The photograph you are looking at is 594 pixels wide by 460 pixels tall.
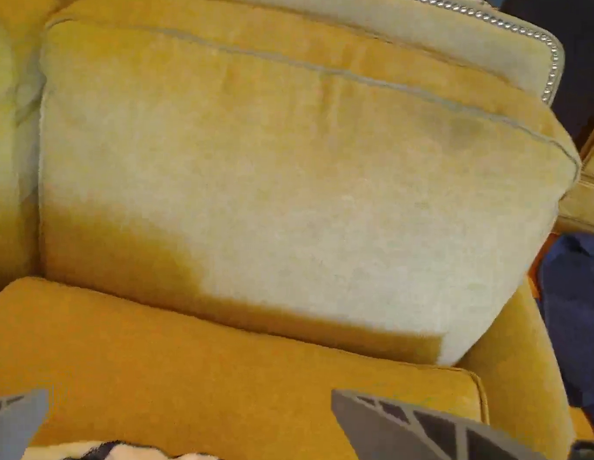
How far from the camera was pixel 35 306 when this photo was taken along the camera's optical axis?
1.384ft

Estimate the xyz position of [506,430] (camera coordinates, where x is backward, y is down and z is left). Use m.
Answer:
(-0.495, 0.229, -0.254)

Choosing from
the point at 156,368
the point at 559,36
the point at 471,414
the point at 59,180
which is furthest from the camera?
the point at 559,36

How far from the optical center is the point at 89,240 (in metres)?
0.50

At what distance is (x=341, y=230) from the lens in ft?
1.56

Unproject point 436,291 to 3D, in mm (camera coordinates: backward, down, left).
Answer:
(-514, 69, -162)

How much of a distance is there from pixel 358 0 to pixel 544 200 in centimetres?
34.6

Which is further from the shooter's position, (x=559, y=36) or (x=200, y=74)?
(x=559, y=36)

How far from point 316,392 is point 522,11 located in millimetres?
1176

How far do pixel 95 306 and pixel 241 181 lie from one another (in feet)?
0.71

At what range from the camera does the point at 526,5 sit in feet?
3.68

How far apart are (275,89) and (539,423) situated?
48.5cm

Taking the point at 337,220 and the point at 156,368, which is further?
the point at 337,220

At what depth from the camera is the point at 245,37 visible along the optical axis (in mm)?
471

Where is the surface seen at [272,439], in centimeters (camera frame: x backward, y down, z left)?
(-36.1, 18.6, 1.6)

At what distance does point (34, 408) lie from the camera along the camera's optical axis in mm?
86

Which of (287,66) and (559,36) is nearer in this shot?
(287,66)

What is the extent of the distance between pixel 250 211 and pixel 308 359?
17.1cm

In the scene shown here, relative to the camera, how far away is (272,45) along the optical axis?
0.47 meters

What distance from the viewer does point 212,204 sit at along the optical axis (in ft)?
1.53

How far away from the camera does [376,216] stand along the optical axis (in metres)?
0.47

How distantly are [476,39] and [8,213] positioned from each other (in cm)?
68.1

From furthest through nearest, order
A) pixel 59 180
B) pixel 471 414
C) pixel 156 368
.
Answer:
pixel 59 180 → pixel 471 414 → pixel 156 368
